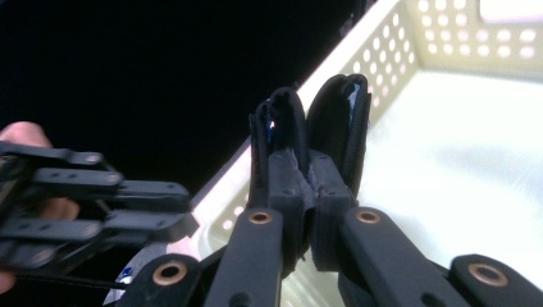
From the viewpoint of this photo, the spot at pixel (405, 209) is 23 cm away.
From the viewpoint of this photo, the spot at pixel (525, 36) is 21 cm away.
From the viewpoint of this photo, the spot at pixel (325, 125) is 12 cm away.
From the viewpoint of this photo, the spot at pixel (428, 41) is 27 cm away.
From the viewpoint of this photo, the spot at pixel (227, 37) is 49 cm away.
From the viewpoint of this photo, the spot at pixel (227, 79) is 52 cm away.
